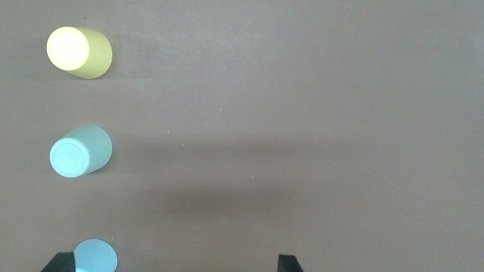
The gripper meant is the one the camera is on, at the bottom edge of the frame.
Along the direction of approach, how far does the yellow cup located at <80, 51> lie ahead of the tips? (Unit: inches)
11.9 in
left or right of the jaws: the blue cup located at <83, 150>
Left
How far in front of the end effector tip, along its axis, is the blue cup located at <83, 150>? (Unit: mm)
306 mm
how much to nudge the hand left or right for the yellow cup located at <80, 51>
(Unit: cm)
Left by 14.7 cm
